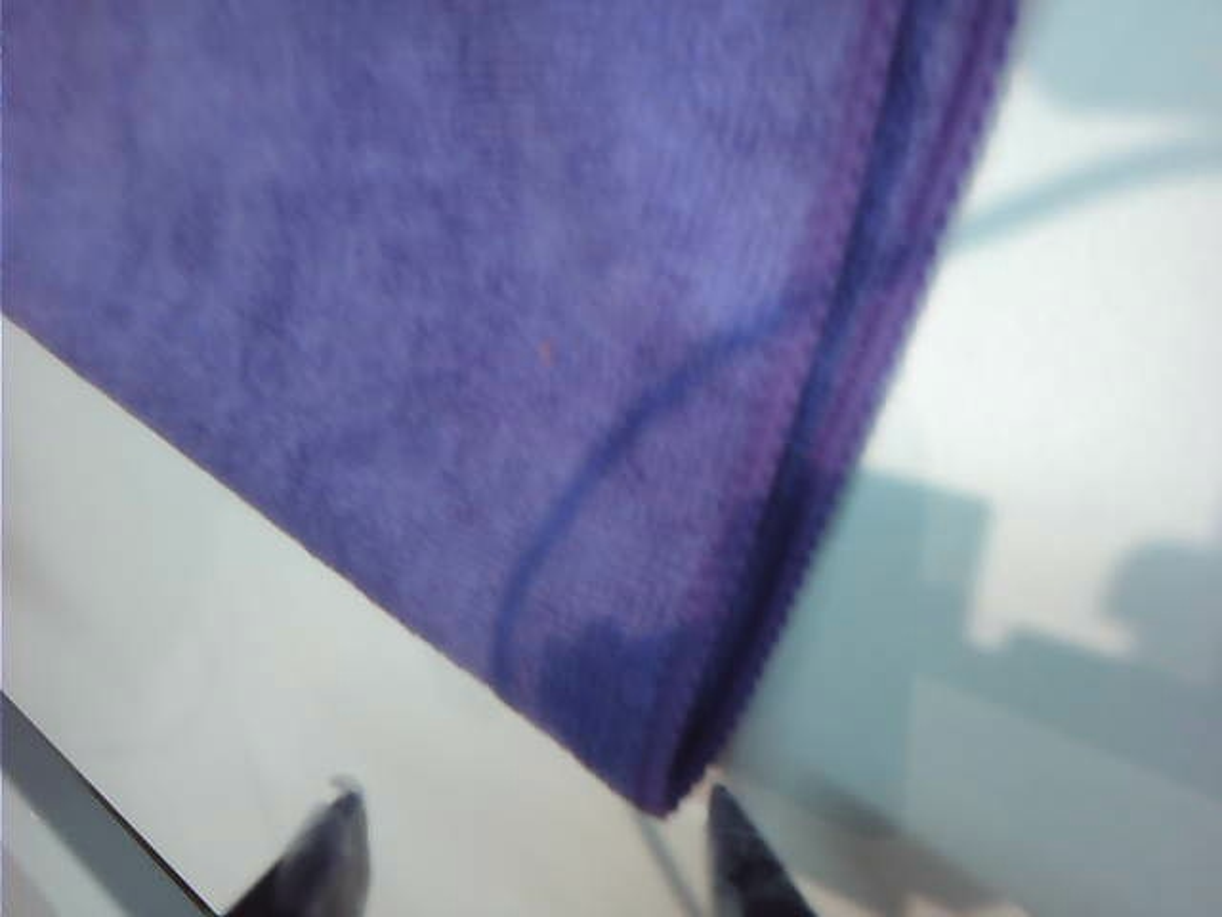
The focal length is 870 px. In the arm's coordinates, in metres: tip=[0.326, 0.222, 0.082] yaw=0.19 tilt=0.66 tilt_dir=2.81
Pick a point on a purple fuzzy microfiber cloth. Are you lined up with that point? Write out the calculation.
Purple fuzzy microfiber cloth: pixel (524, 297)
Spot straight below the gripper: (708, 666)
Gap right in the picture: about -0.034 m
Gap up in the picture: about 0.051 m
Picture right, in the arm's axes = (cos(yaw), sin(yaw)) = (cos(0.19), sin(0.19)) = (0.982, 0.189)
Picture up, in the arm's axes = (-sin(yaw), cos(yaw)) = (-0.189, 0.982)
Move = gap right * picture right + gap up * picture up = -0.034 * (0.982, 0.189) + 0.051 * (-0.189, 0.982) = (-0.043, 0.044) m
Target = tip + move = (0.326, 0.222) + (-0.043, 0.044) = (0.283, 0.266) m
Length of the move = sqrt((-0.043)^2 + 0.044^2) = 0.062 m
Lined up (within 0.02 m)? 0.062 >= 0.02, so no
